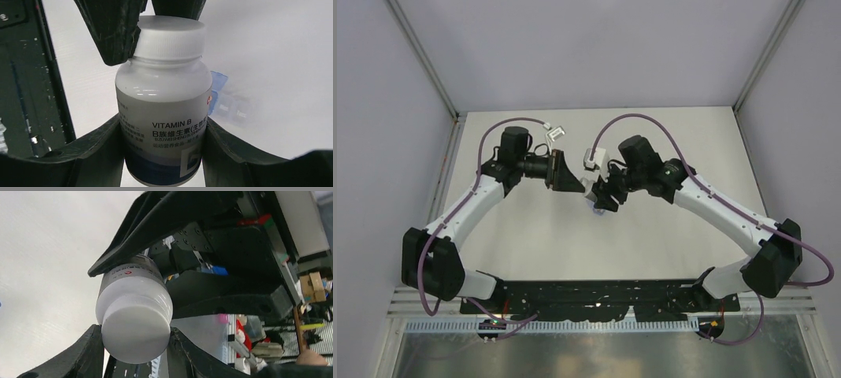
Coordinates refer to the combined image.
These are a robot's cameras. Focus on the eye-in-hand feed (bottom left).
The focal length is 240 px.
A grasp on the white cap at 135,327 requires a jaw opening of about 3.7cm.
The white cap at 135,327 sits 12.9cm from the camera.
